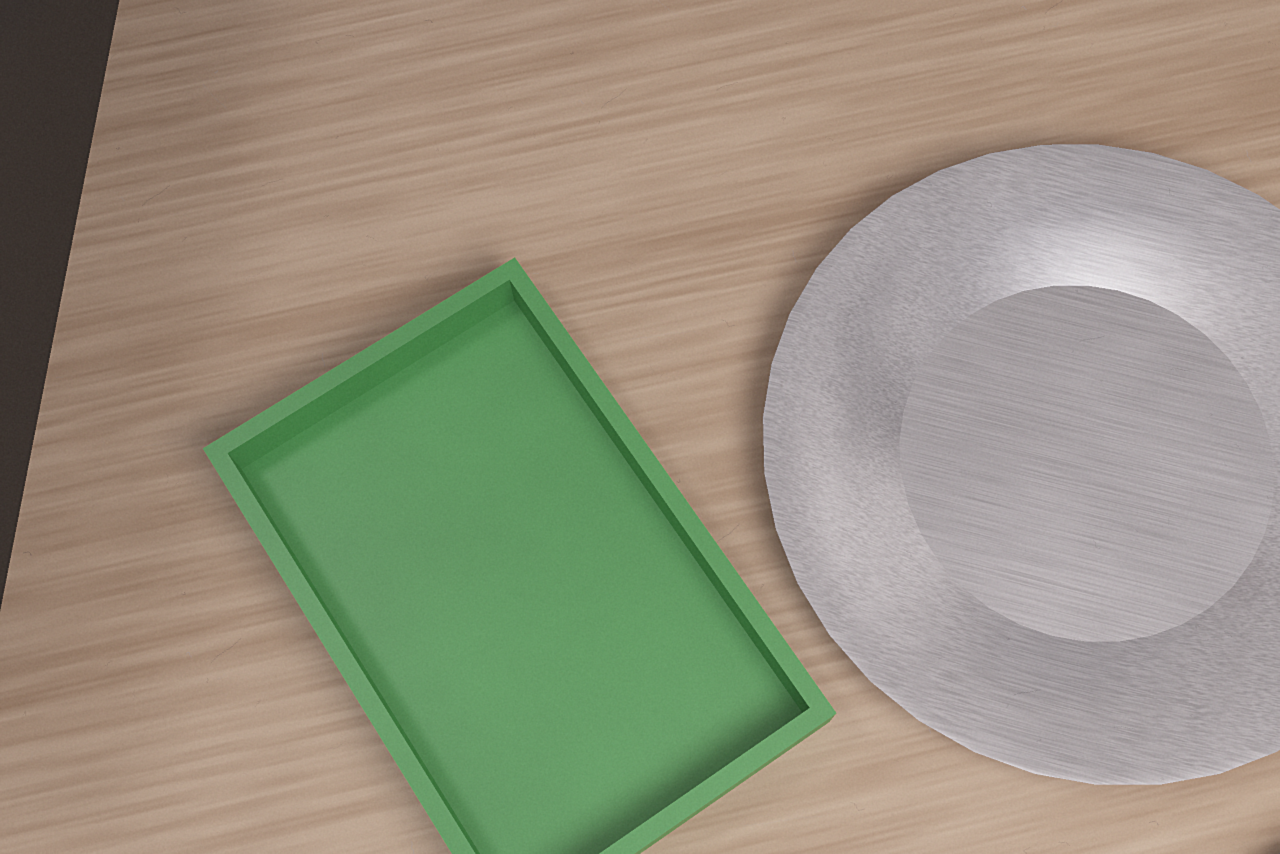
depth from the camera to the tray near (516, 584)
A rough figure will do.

Its depth is about 503 mm.

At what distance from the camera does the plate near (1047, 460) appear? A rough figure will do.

It's 512 mm away.

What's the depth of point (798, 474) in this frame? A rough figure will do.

Close to 500 mm.

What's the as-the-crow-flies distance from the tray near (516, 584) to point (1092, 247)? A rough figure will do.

About 220 mm apart.

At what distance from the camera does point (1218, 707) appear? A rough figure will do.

Point (1218, 707) sits about 478 mm away.

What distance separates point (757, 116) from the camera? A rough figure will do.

I'd estimate 555 mm.

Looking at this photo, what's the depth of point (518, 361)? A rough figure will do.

I'd estimate 525 mm.

